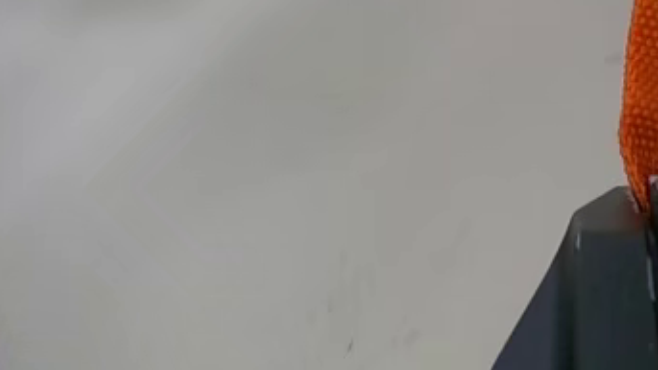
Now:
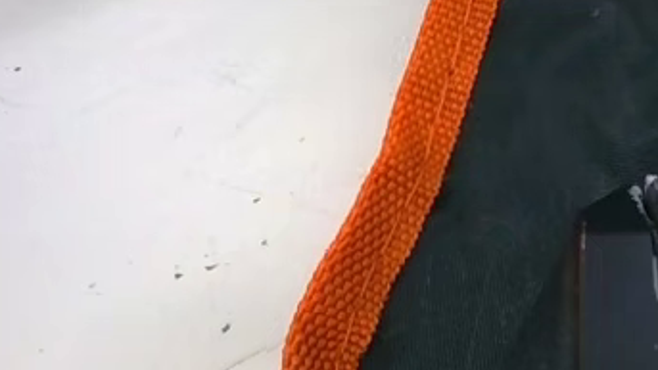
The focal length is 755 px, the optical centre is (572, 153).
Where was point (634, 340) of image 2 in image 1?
on the gripper
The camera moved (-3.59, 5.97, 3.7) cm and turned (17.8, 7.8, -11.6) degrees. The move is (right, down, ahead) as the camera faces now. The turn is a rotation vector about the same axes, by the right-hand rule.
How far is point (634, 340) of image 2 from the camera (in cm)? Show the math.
Same point in image 1: it moves with the camera, so can't triangulate
Estimated depth ≈ 6.4 cm
